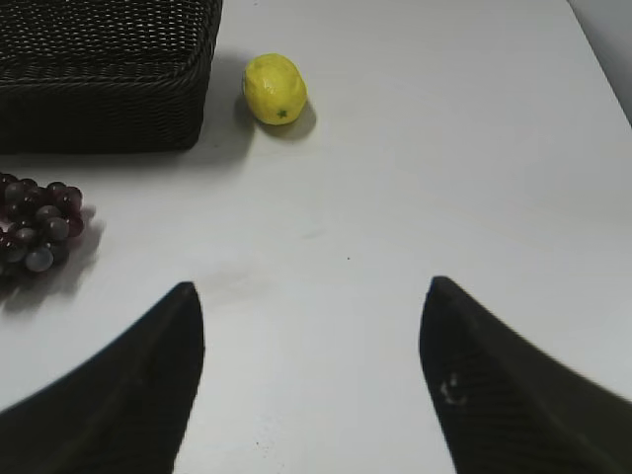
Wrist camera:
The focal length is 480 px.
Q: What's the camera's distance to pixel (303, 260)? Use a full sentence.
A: The image puts pixel (303, 260) at a depth of 41.4 centimetres.
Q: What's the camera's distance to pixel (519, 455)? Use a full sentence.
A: Pixel (519, 455) has a depth from the camera of 7.6 centimetres.
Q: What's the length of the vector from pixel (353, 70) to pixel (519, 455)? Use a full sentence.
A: Measured in 3D, the distance from pixel (353, 70) to pixel (519, 455) is 53.1 centimetres.
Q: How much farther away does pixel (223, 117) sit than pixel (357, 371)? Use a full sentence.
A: Pixel (223, 117) is farther from the camera than pixel (357, 371) by 18.1 centimetres.
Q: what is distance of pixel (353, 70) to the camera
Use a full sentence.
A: Measured from the camera, pixel (353, 70) is 56.4 centimetres away.
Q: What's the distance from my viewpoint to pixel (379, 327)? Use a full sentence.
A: Seen from the camera, pixel (379, 327) lies at a depth of 37.0 centimetres.
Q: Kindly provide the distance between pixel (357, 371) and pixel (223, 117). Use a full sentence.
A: A string stretched from pixel (357, 371) to pixel (223, 117) would measure 31.6 centimetres.
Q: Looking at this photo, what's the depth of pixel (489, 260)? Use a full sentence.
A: Pixel (489, 260) sits 39.4 centimetres from the camera.
